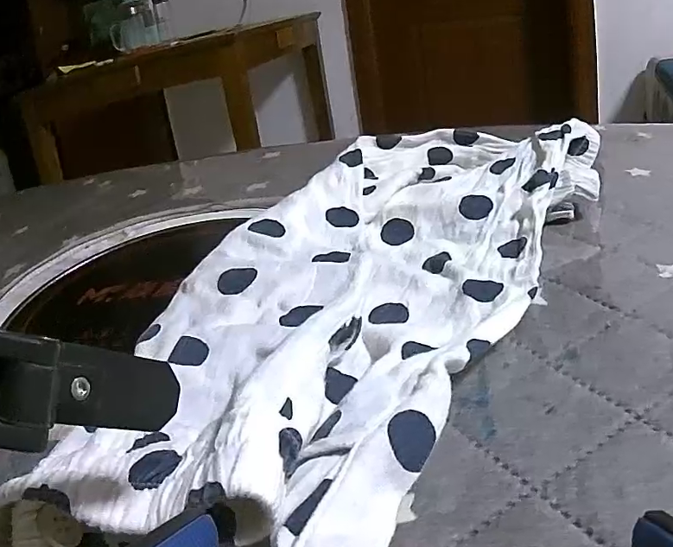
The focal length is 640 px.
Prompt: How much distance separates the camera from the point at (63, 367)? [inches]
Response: The z-distance from the camera to the point at (63, 367) is 4.9 in.

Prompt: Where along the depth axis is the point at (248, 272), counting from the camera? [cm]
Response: From where the picture was taken, the point at (248, 272) is about 31.1 cm away.

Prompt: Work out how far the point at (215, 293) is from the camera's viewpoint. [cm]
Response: The distance from the camera to the point at (215, 293) is 30.5 cm.

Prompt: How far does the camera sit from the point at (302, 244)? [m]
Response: The distance between the lens and the point at (302, 244) is 0.352 m.

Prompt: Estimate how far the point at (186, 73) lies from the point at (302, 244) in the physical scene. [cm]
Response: The point at (302, 244) and the point at (186, 73) are 143.0 cm apart.

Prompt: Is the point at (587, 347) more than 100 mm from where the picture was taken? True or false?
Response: True.

